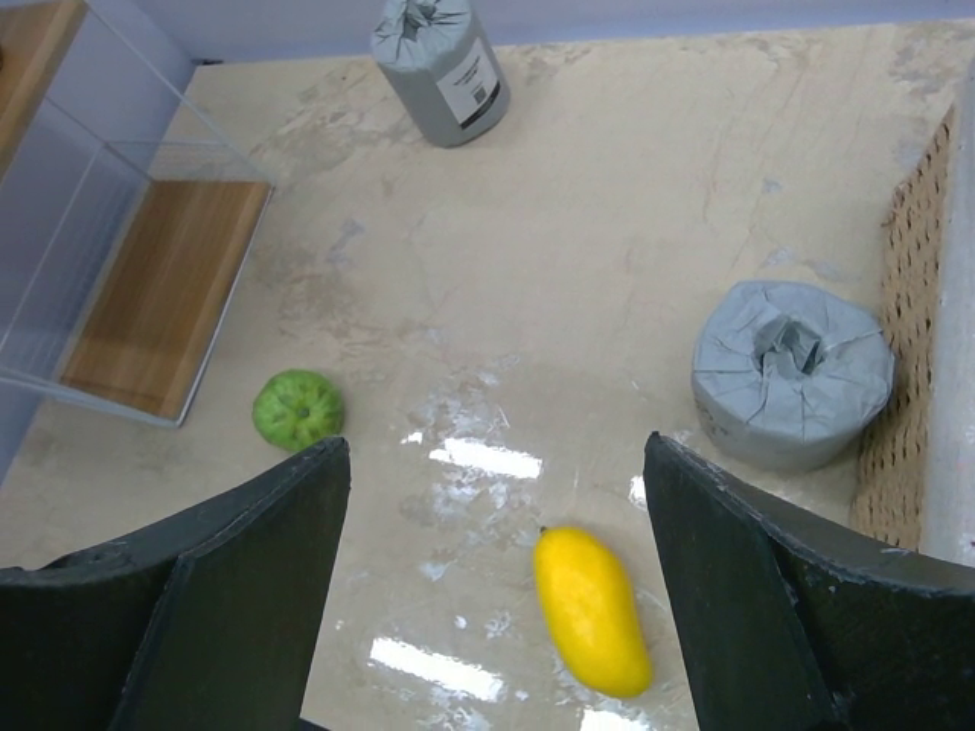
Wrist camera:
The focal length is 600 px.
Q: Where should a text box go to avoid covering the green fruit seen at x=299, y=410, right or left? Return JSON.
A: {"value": "right"}
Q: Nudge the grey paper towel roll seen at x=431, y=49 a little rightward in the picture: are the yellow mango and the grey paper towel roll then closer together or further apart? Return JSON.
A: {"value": "closer together"}
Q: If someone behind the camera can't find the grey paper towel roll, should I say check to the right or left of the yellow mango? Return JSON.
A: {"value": "left"}
